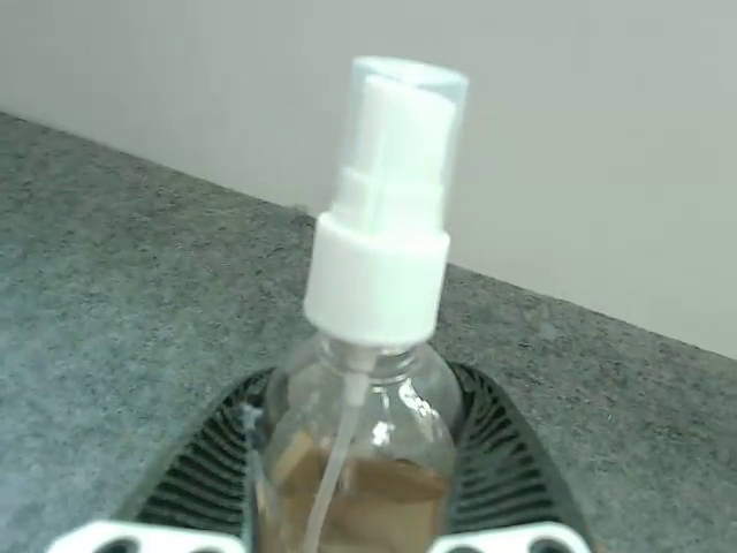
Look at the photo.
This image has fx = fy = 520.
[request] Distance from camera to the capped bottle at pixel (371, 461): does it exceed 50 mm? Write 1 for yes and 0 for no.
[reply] 1
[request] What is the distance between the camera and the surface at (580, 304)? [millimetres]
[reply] Roughly 277 mm.
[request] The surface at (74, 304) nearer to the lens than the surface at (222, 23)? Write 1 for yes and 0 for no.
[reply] 1
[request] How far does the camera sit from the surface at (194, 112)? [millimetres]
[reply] Estimated at 321 mm.
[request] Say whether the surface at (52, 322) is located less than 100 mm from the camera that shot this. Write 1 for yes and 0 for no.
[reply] 0
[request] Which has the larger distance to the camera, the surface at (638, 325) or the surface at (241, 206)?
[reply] The surface at (241, 206) is further away.
